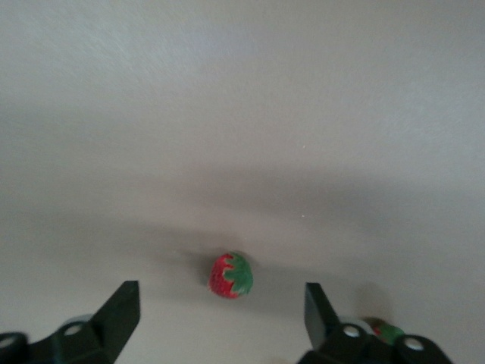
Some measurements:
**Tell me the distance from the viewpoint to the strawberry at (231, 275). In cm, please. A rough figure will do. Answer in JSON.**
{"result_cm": 20}

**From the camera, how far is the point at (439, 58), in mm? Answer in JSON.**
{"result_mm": 188}

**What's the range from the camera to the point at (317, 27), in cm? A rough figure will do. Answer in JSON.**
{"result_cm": 18}

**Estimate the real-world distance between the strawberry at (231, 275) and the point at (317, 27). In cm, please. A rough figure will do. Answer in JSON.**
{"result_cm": 17}

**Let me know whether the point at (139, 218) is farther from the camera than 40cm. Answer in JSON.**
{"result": false}

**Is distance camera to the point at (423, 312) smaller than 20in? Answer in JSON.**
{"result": true}

